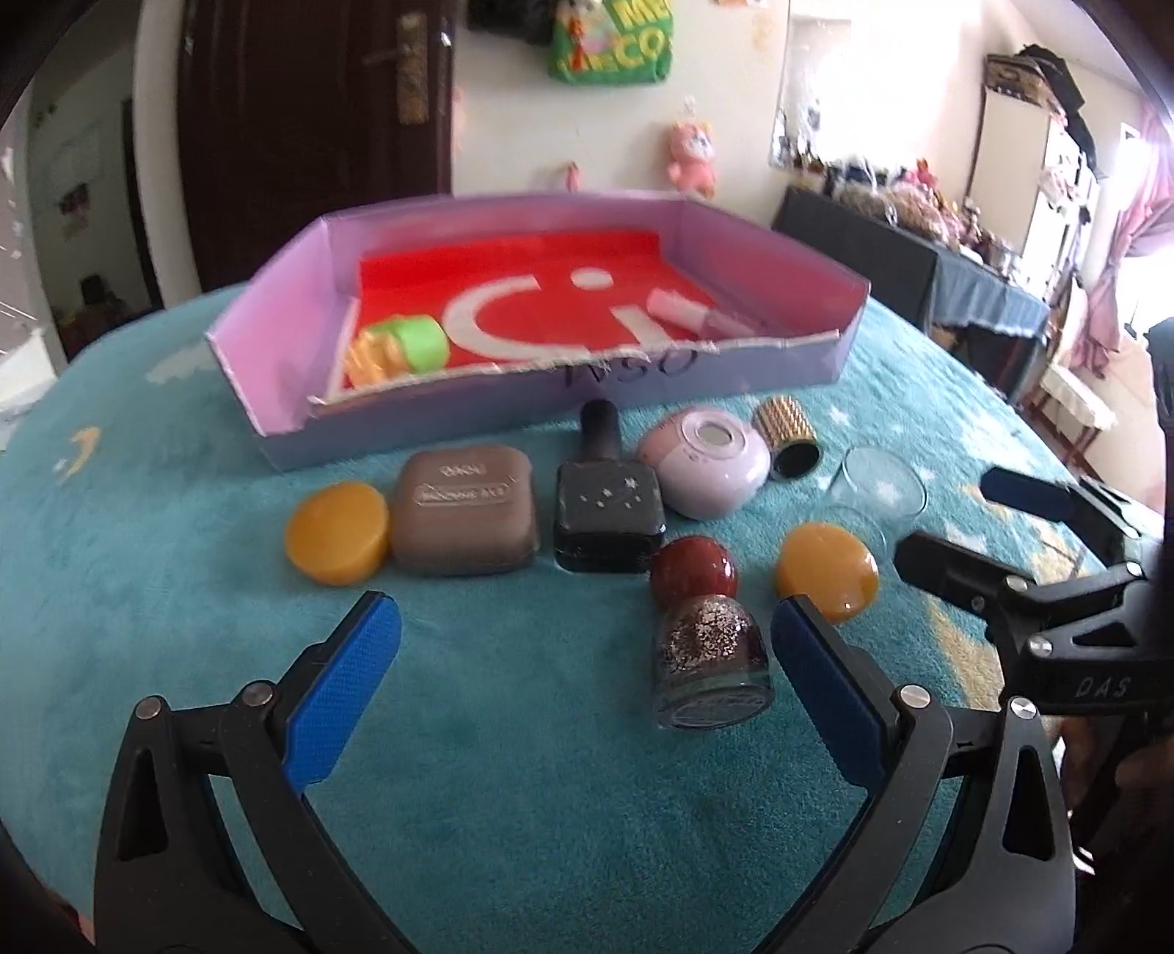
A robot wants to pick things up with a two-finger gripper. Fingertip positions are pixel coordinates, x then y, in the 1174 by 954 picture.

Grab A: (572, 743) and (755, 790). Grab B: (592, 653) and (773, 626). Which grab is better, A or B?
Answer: B

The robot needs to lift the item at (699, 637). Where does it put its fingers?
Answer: [[602, 639], [774, 633]]

